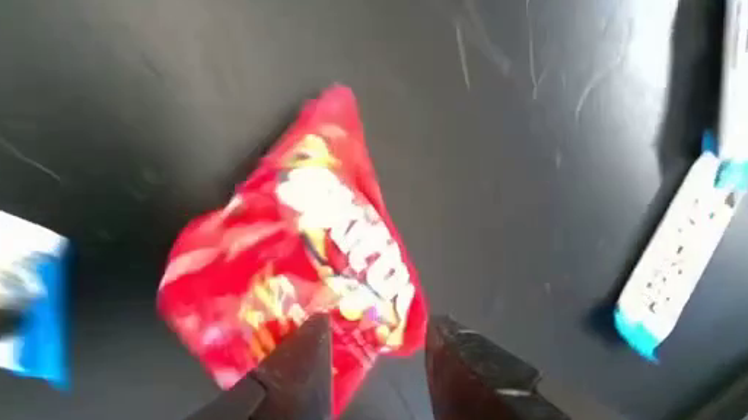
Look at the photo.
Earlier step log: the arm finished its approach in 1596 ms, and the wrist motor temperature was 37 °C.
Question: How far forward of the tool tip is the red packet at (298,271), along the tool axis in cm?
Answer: Approximately 0.7cm.

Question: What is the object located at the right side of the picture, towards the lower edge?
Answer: It is a narrow white strip-shaped item with blue ends and dark markings.

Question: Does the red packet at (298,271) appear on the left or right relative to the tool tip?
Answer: Left.

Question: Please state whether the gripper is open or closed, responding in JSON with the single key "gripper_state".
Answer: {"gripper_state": "open"}

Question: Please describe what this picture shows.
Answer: The picture shows a blurry view of a dark, scratched surface bearing a crumpled, brightly coloured packet and several white and blue items, with two dark gripper fingers at the bottom edge.

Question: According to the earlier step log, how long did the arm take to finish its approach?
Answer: The arm finished its approach in 1596 ms.

